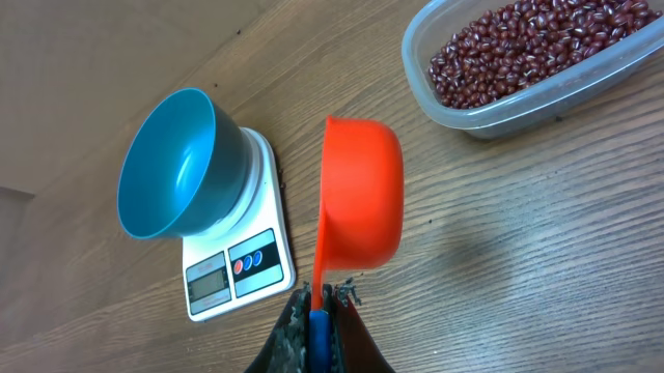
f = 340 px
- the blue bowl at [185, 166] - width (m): 0.163
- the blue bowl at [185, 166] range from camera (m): 0.431
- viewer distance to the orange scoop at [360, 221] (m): 0.094
